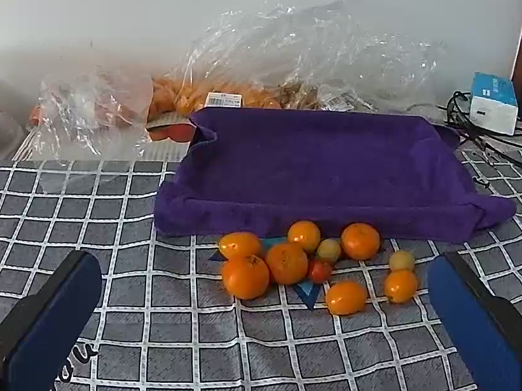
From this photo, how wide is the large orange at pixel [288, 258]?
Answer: 3.7 cm.
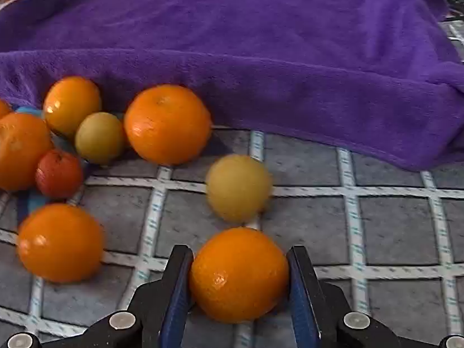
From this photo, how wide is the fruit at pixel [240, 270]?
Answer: 3.1 cm.
